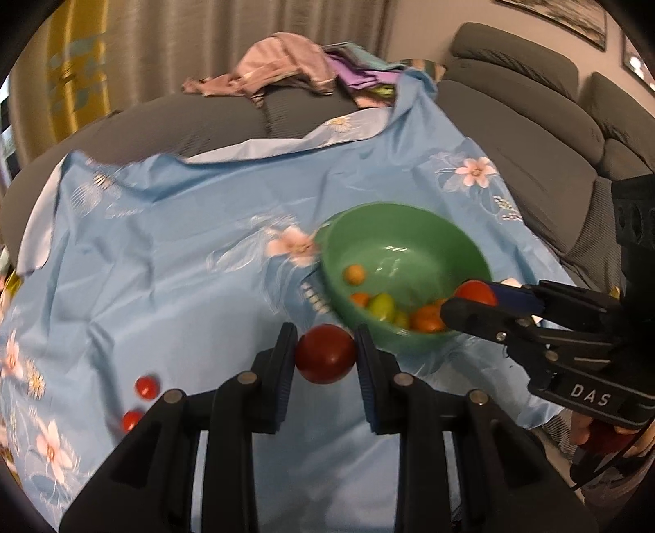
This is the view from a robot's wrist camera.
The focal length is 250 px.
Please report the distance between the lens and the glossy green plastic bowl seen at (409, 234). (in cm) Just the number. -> 35
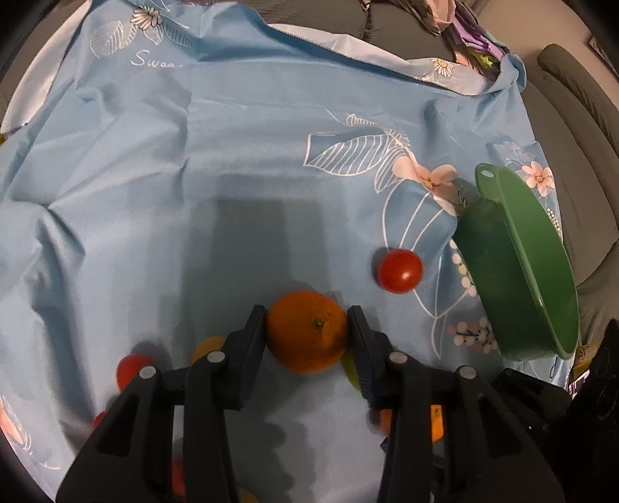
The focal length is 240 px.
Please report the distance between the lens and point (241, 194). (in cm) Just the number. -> 15
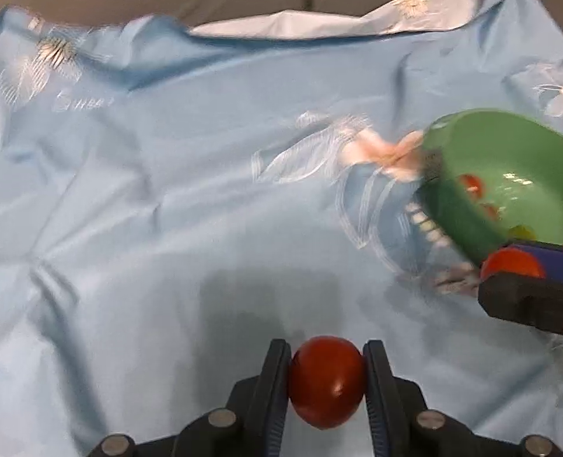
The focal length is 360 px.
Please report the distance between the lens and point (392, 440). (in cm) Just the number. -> 7
